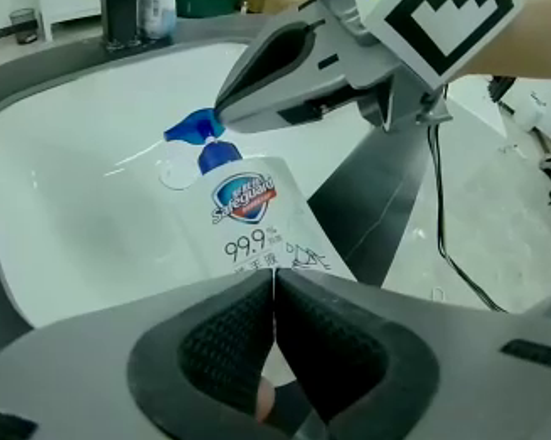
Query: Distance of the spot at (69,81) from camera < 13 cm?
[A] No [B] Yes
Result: A
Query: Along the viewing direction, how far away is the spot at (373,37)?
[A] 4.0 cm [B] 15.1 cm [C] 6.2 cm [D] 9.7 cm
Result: D
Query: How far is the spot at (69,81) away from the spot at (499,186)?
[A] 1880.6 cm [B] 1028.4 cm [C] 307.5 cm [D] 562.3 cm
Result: C
